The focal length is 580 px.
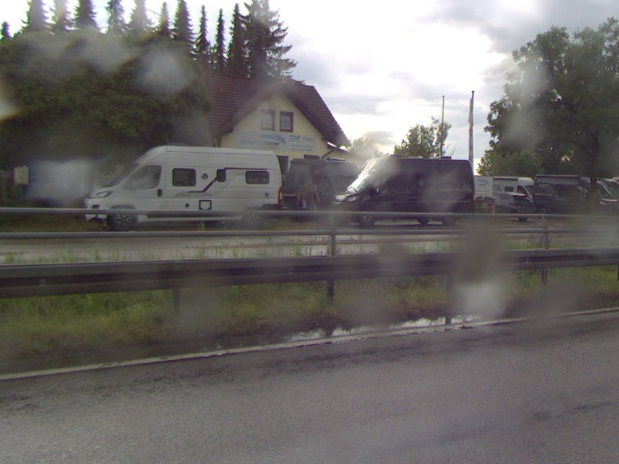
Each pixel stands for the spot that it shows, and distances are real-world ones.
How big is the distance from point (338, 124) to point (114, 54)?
57.3 ft

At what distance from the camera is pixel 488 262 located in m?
8.53

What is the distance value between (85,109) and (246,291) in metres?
14.3

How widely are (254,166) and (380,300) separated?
1271 centimetres

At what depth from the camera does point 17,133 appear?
20.3 meters

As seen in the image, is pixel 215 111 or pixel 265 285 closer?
pixel 265 285

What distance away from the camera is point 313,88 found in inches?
1552

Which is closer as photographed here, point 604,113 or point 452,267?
point 452,267

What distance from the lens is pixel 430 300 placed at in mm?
7872

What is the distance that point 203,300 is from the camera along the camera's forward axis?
783cm

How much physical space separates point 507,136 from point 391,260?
2237cm

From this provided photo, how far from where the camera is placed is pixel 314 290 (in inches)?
325

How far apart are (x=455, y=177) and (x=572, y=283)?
15935mm

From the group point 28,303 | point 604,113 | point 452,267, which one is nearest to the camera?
point 28,303

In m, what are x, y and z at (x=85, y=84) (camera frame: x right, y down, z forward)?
(-7.39, -4.80, 20.52)

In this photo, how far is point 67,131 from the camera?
2034 centimetres

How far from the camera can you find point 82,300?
7.48 metres

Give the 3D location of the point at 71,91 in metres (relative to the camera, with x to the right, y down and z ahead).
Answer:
(-7.67, -4.48, 20.10)

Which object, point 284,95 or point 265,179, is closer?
point 265,179

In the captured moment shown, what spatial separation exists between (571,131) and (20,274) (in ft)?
86.2

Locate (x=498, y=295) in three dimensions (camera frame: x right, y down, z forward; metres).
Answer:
(2.79, 0.92, 8.27)

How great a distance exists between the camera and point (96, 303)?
24.6ft

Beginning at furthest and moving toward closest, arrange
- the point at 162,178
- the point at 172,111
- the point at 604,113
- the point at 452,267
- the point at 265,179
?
the point at 604,113, the point at 172,111, the point at 265,179, the point at 162,178, the point at 452,267
